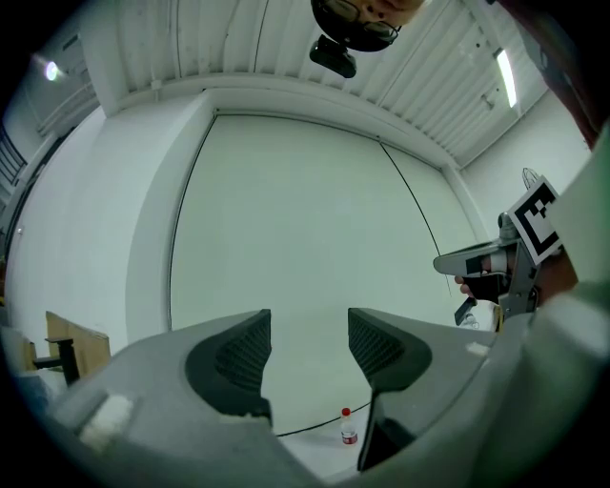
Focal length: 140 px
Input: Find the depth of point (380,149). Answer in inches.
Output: About 52.5 inches.
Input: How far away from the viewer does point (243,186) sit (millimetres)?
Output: About 676 millimetres.
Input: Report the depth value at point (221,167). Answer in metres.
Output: About 0.686 metres.
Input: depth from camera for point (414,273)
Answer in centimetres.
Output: About 77.8 centimetres.
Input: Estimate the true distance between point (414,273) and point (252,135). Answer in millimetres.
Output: About 1436 millimetres.
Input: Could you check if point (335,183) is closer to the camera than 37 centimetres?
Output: No.
